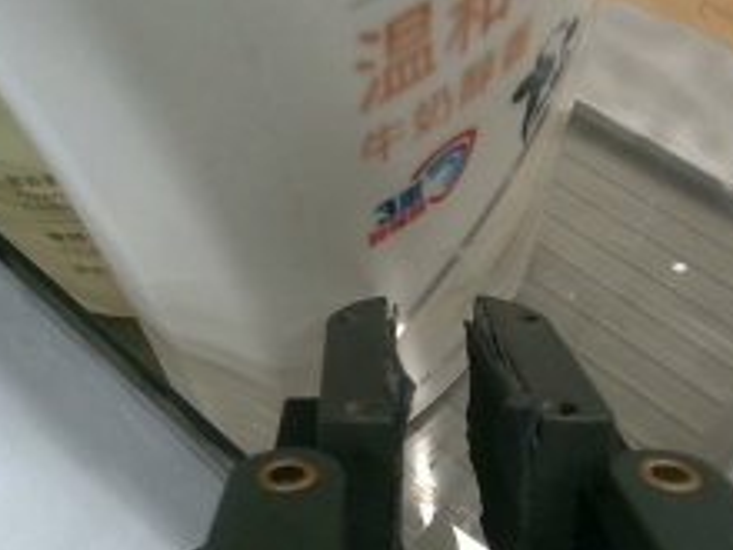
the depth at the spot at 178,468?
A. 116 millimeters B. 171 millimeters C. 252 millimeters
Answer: B. 171 millimeters
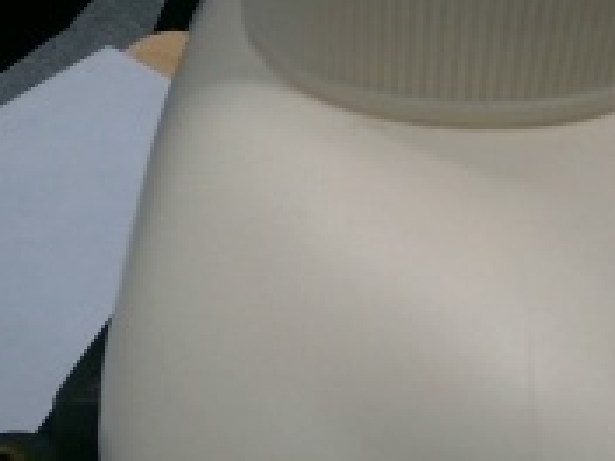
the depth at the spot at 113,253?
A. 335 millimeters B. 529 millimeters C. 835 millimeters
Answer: A. 335 millimeters
